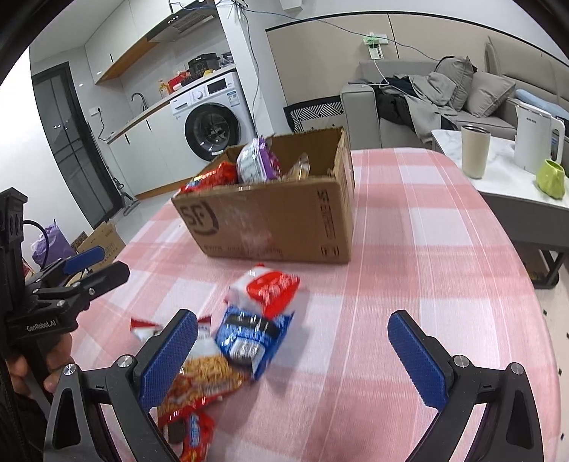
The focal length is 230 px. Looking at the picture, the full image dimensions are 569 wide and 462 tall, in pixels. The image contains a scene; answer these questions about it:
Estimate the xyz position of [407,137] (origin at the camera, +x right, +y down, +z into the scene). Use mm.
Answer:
(803, -636, 1287)

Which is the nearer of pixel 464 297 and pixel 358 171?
pixel 464 297

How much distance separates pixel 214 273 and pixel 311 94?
2.197 m

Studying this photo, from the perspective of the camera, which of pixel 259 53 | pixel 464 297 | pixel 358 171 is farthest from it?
pixel 259 53

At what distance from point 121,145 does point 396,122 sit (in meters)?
2.908

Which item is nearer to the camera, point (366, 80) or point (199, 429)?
point (199, 429)

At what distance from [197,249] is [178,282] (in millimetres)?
73

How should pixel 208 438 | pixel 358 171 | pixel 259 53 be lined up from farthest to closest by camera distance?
pixel 259 53 → pixel 358 171 → pixel 208 438

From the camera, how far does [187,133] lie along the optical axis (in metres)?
1.833

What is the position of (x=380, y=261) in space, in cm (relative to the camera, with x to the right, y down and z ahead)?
(11.3, 3.5, 25.5)

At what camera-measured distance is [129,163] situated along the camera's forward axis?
2362 millimetres

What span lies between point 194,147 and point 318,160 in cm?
188.8

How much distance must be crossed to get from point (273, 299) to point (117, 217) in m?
3.168

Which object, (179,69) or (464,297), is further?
(179,69)

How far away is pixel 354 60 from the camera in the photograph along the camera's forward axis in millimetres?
1632

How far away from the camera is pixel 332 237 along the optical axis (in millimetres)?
244

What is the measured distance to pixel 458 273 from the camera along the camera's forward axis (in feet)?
0.673

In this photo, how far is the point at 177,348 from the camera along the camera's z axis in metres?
0.083

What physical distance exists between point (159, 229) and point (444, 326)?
1.843 feet

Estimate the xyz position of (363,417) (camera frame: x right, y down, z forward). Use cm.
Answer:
(6.1, 14.5, 13.0)

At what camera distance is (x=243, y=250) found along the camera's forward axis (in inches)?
12.24

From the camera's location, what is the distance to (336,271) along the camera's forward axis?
0.263 meters

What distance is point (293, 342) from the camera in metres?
0.205
